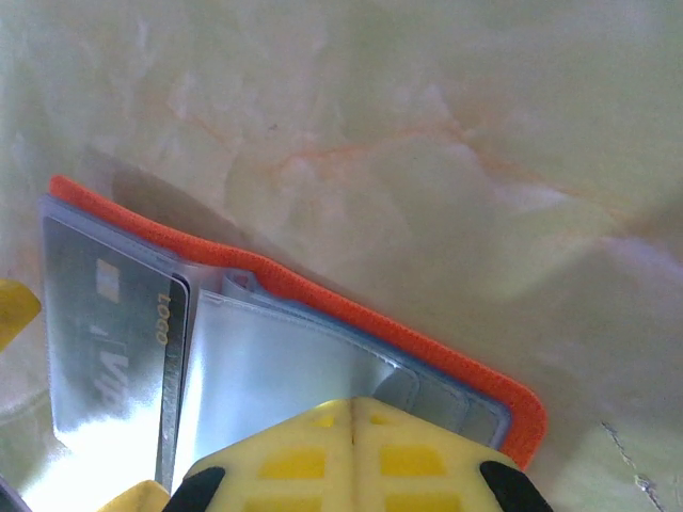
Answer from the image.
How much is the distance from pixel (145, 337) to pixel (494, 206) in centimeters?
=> The real-world distance between pixel (145, 337) and pixel (494, 206) is approximately 9.4 cm.
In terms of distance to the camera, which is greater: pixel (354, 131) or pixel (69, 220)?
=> Between pixel (354, 131) and pixel (69, 220), the greater distance from the camera belongs to pixel (69, 220).
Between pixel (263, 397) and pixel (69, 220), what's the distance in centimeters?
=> The estimated distance from pixel (69, 220) to pixel (263, 397) is 7.3 cm.
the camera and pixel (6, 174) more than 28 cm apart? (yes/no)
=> No
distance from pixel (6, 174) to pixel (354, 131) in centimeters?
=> The segment joining pixel (6, 174) and pixel (354, 131) has a length of 15.7 cm.
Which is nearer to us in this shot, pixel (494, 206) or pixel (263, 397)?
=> Looking at pixel (494, 206) and pixel (263, 397), what sits nearer the lens is pixel (494, 206).
